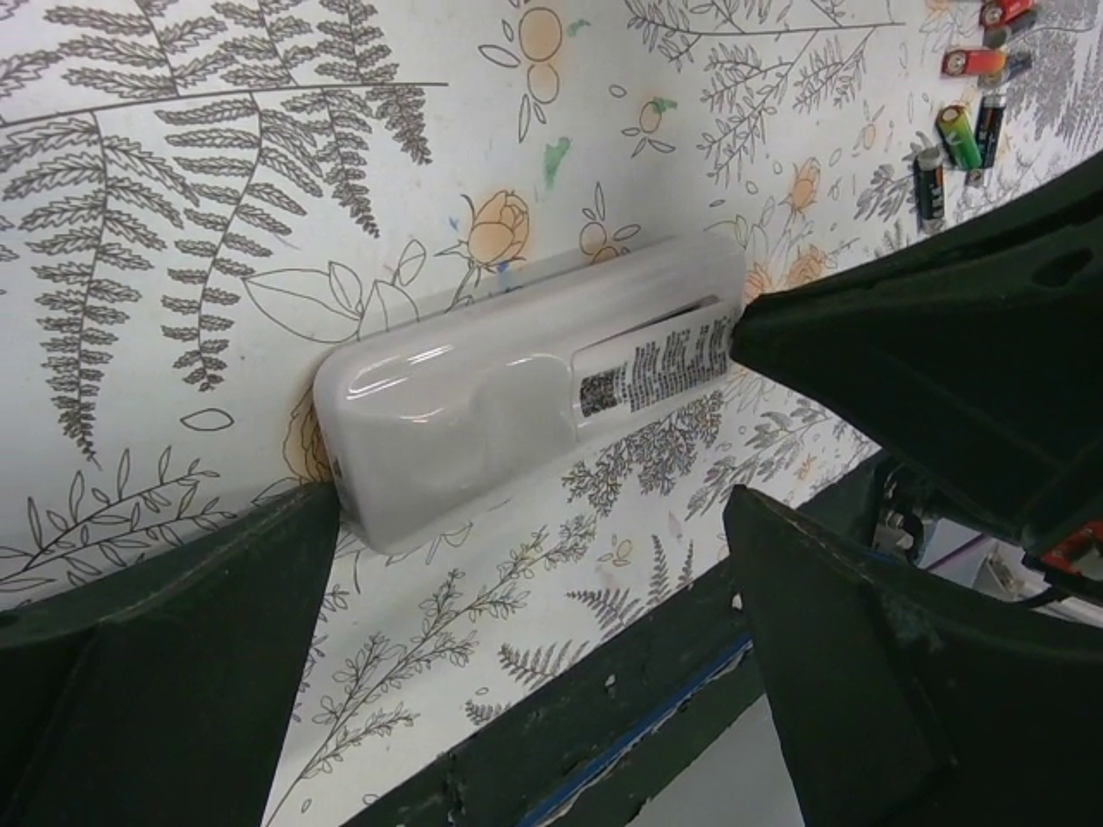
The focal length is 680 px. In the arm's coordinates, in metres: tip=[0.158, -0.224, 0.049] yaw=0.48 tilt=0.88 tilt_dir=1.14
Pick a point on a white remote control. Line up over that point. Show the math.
White remote control: pixel (517, 371)
Where the gripper would land: (497, 483)
Error right in the image ≈ 0.005 m
Error up in the image ≈ 0.027 m
Image right, in the arm's axes = (cos(yaw), sin(yaw)) = (cos(0.48), sin(0.48)) = (0.887, 0.462)
Image up, in the arm's axes = (-sin(yaw), cos(yaw)) = (-0.462, 0.887)
Move = error right × image right + error up × image up = 0.005 × (0.887, 0.462) + 0.027 × (-0.462, 0.887) = (-0.008, 0.026) m
Target = tip + move = (0.158, -0.224) + (-0.008, 0.026) = (0.150, -0.198) m
Distance to move = √((-0.008)² + 0.026²) = 0.027 m
Already lined up (within 0.02 m)? 0.027 ≥ 0.02, so no
